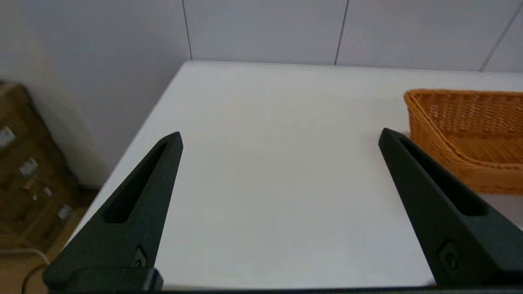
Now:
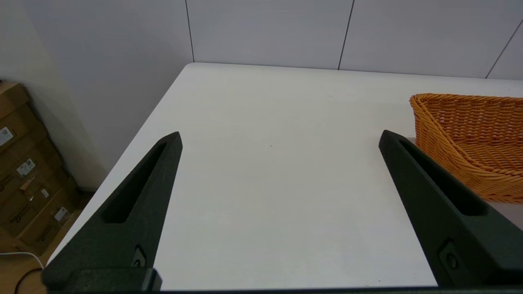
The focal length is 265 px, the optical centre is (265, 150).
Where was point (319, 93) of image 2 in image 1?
[315, 89]
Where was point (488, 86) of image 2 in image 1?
[482, 80]
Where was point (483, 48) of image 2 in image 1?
[477, 42]
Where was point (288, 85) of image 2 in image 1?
[285, 82]
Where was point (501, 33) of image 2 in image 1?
[495, 26]
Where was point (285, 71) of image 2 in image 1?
[282, 68]
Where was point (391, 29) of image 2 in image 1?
[386, 24]
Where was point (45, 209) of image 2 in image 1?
[48, 207]
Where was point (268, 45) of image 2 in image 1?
[265, 42]
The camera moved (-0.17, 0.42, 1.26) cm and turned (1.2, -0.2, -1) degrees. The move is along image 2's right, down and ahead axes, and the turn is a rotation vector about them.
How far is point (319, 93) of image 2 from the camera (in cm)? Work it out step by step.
Same point in image 1: (315, 89)
Lens distortion: small
With the camera's turn undone = (315, 89) rotated by (-1.2, 0.2, 1) degrees = (317, 96)
Parallax in y = 96 − 93 = 3 px, too small to triangulate
Depth ≈ 59.6 cm
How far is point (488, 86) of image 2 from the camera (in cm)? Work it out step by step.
Same point in image 1: (482, 80)
Lens distortion: small
With the camera's turn undone = (482, 80) rotated by (-1.2, 0.2, 1) degrees = (484, 90)
Parallax in x = 484 − 488 = -4 px, too small to triangulate
Depth ≈ 67.5 cm
